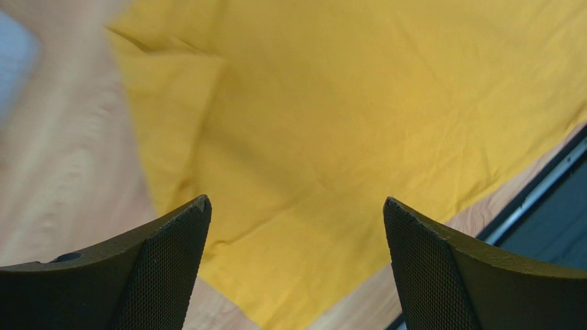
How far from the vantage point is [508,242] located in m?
0.32

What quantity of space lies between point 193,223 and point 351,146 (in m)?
0.20

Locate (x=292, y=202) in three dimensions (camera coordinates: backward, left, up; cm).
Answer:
(-30.8, 0.5, -3.6)

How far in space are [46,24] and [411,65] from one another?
0.34 meters

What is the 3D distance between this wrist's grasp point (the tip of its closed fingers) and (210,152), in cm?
17.2

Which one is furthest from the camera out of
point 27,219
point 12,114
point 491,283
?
point 27,219

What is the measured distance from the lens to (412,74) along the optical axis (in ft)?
0.91

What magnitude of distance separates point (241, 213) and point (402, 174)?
0.17 metres

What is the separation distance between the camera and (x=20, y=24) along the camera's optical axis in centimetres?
26.6

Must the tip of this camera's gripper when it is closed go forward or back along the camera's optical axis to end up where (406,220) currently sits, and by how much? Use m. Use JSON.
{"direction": "back", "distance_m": 0.030}

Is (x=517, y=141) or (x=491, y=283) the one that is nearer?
(x=491, y=283)

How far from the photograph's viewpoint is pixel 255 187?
0.996 ft

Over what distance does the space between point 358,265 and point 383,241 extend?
3.8 centimetres

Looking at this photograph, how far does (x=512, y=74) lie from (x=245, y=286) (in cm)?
34.6

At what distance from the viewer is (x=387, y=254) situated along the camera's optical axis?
32.2cm

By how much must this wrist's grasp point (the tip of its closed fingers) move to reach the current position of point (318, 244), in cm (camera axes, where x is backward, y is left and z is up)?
(-17.0, -2.3, -6.3)

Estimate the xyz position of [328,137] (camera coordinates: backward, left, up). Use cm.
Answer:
(-29.1, -3.0, 3.0)

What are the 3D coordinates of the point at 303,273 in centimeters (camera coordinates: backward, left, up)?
(-32.8, -0.7, -11.6)

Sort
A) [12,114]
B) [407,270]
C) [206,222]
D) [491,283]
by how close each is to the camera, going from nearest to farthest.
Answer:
[491,283]
[407,270]
[206,222]
[12,114]

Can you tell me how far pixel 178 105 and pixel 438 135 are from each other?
0.831 feet

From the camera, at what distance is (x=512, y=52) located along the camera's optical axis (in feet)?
0.89

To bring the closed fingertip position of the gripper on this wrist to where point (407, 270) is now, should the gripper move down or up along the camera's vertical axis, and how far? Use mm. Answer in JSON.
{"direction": "down", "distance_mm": 21}

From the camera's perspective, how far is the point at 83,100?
11.14 inches

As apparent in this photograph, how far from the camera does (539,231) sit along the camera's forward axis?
31.4 centimetres

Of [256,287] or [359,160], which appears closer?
[359,160]

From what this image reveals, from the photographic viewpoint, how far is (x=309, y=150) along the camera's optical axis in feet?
0.97

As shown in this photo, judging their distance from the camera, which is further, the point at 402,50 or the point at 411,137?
the point at 411,137
